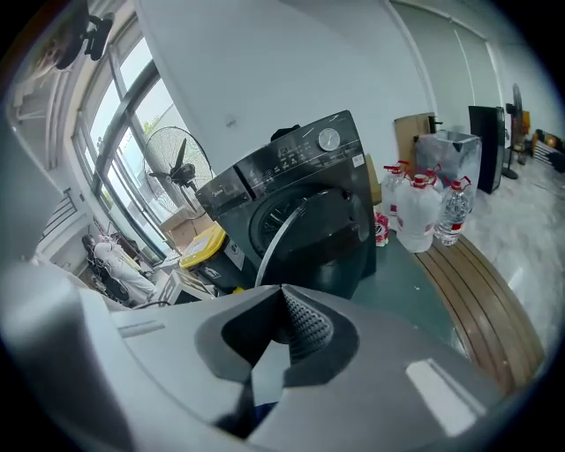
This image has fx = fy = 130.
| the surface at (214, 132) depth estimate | 0.970 metres |
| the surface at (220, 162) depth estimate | 1.108 metres |
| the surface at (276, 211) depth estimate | 0.480 metres |
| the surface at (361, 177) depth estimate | 0.405 metres |
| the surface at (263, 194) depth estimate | 0.441 metres |
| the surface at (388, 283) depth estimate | 0.617 metres |
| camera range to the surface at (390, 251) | 0.762 metres |
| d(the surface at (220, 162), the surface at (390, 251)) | 1.549 metres |
